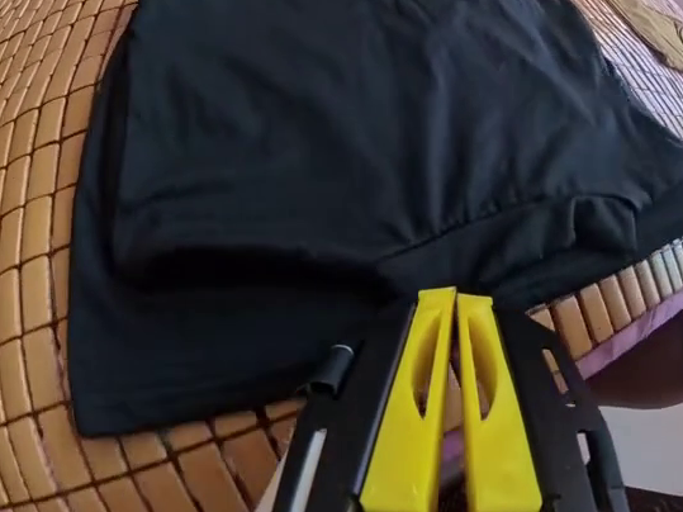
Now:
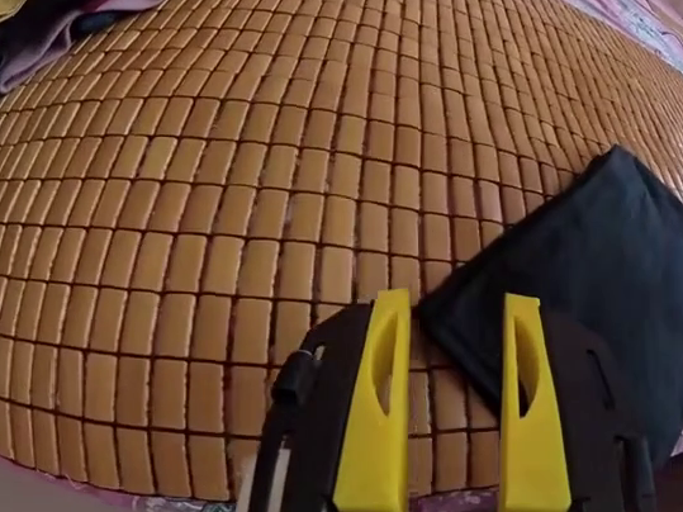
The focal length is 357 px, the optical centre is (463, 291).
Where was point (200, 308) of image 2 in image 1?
out of view
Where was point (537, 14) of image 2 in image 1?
out of view
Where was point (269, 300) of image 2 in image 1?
out of view
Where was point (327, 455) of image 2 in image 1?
on the gripper
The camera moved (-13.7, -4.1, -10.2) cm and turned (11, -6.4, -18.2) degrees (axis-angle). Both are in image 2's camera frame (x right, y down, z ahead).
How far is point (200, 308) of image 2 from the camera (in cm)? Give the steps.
In image 1: out of view, so can't triangulate
Depth ≈ 20.2 cm
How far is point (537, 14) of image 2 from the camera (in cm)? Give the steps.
In image 1: out of view, so can't triangulate
Depth ≈ 57.9 cm
